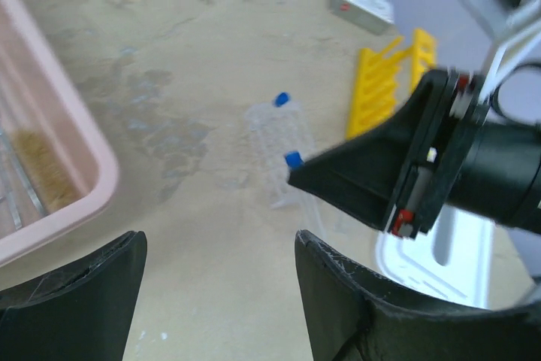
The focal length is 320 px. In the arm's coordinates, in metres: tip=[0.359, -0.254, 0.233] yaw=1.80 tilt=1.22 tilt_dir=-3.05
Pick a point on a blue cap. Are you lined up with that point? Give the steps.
Blue cap: pixel (281, 99)
Spot straight below the gripper: (153, 275)
Error right in the image ≈ 0.114 m
Error up in the image ≈ 0.188 m
Image right, in the arm's axes = (cos(yaw), sin(yaw)) = (cos(1.80), sin(1.80)) = (-0.227, 0.974)
Image up, in the arm's axes = (-sin(yaw), cos(yaw)) = (-0.974, -0.227)
Move = error right × image right + error up × image up = 0.114 × (-0.227, 0.974) + 0.188 × (-0.974, -0.227) = (-0.209, 0.068) m
Goal = tip + move = (0.359, -0.254) + (-0.209, 0.068) = (0.150, -0.186) m
Distance to move = √((-0.209)² + 0.068²) = 0.220 m
Lined up (within 0.02 m)? 0.220 ≥ 0.02, so no
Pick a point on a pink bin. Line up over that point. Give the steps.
Pink bin: pixel (52, 101)
Spot straight below the gripper: (153, 275)
Error right in the image ≈ -0.098 m
Error up in the image ≈ 0.104 m
Image right, in the arm's axes = (cos(yaw), sin(yaw)) = (cos(1.80), sin(1.80)) = (-0.227, 0.974)
Image up, in the arm's axes = (-sin(yaw), cos(yaw)) = (-0.974, -0.227)
Move = error right × image right + error up × image up = -0.098 × (-0.227, 0.974) + 0.104 × (-0.974, -0.227) = (-0.079, -0.119) m
Goal = tip + move = (0.359, -0.254) + (-0.079, -0.119) = (0.280, -0.373) m
Distance to move = √((-0.079)² + (-0.119)²) = 0.143 m
Lined up to begin with (within 0.02 m)? 0.143 ≥ 0.02, so no
